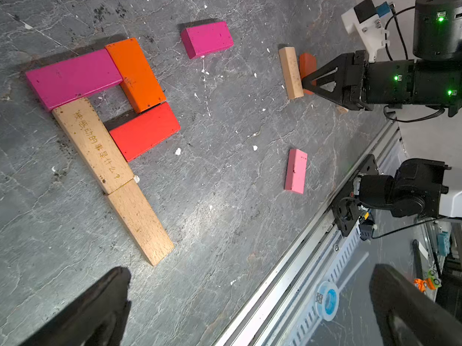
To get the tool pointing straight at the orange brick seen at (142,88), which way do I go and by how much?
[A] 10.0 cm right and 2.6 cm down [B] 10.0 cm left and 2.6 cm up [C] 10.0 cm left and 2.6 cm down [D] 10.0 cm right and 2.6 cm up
[B]
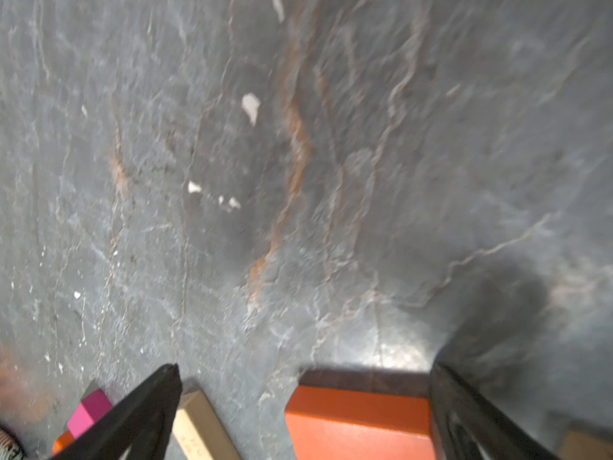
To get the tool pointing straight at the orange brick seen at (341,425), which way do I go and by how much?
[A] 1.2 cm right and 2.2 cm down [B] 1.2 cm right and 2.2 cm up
[A]
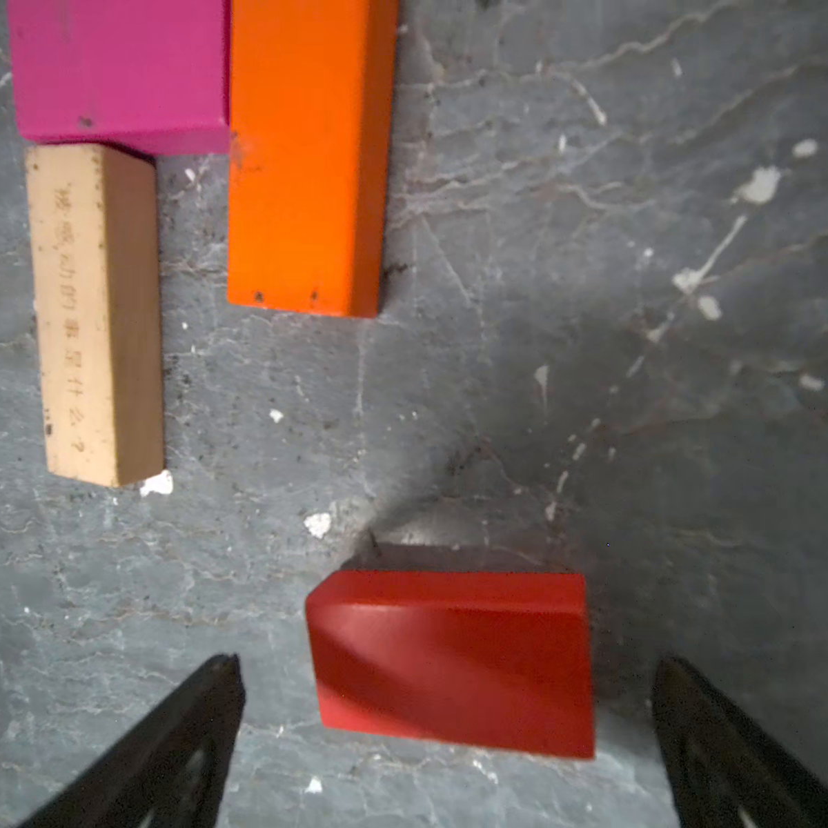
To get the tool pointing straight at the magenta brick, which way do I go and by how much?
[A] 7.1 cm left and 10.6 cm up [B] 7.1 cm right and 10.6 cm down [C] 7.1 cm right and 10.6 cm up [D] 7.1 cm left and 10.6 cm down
[A]
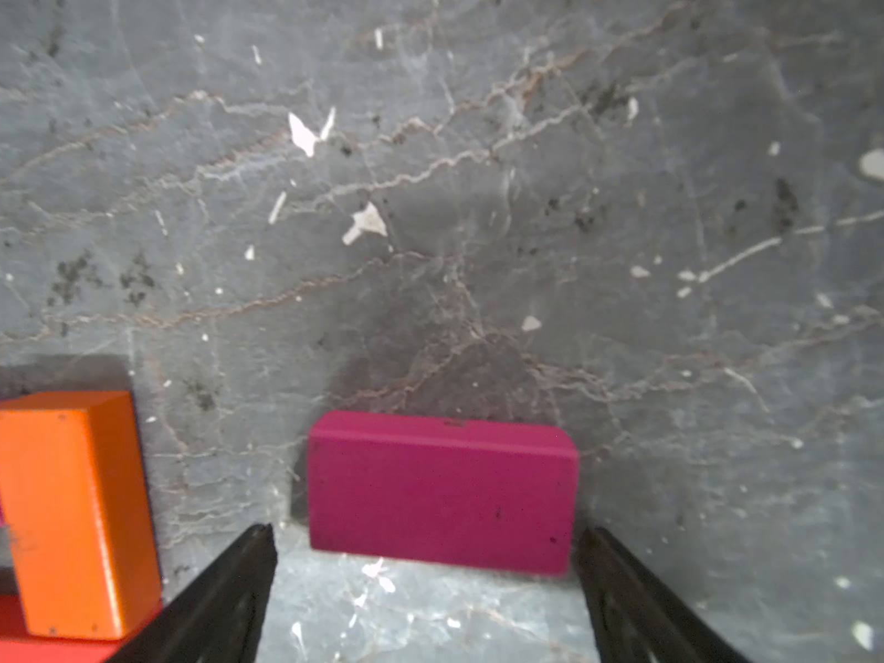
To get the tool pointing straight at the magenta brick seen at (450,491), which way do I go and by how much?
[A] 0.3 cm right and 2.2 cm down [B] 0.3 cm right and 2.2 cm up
[B]
